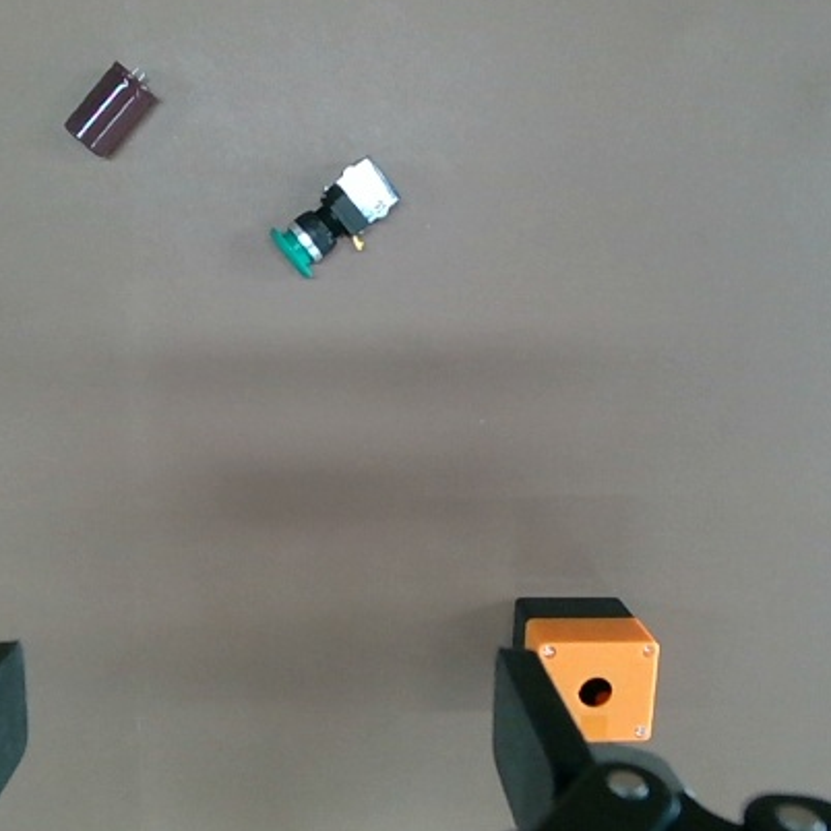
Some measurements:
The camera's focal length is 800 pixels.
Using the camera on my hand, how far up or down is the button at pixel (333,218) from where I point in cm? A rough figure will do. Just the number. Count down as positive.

-12

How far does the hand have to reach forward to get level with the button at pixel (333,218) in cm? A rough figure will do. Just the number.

34

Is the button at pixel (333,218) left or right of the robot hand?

right

